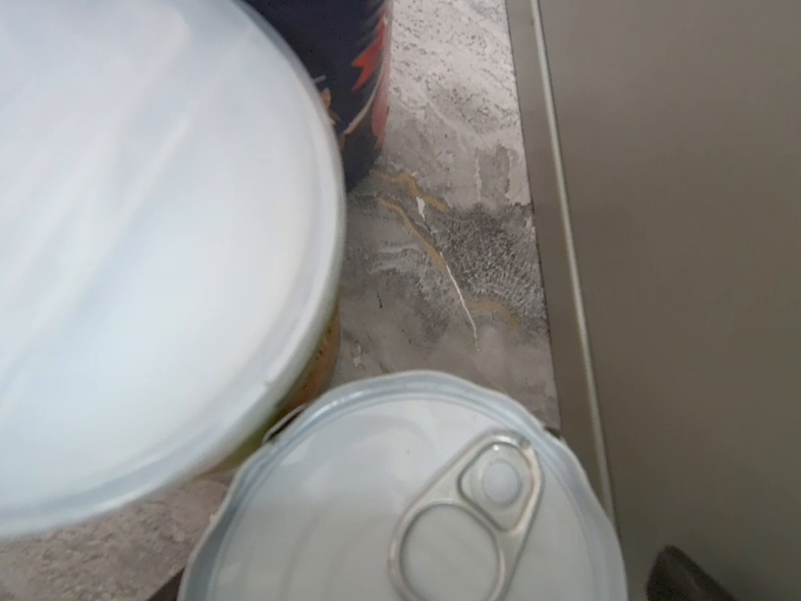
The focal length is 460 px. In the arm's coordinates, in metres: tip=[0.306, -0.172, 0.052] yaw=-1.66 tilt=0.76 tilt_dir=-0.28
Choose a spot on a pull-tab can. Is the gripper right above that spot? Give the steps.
Pull-tab can: pixel (409, 572)
Where the gripper would land: (430, 583)
Gap right in the picture ≈ -0.007 m
Gap up in the picture ≈ 0.006 m
Picture right, in the arm's axes = (cos(yaw), sin(yaw)) = (cos(-1.66), sin(-1.66)) = (-0.089, -0.996)
Picture up, in the arm's axes = (-sin(yaw), cos(yaw)) = (0.996, -0.089)
Move = gap right × picture right + gap up × picture up = -0.007 × (-0.089, -0.996) + 0.006 × (0.996, -0.089) = (0.007, 0.006) m
Target = tip + move = (0.306, -0.172) + (0.007, 0.006) = (0.313, -0.166) m
Distance to move = √(0.007² + 0.006²) = 0.009 m
Lined up (within 0.02 m)? 0.009 < 0.02, so yes
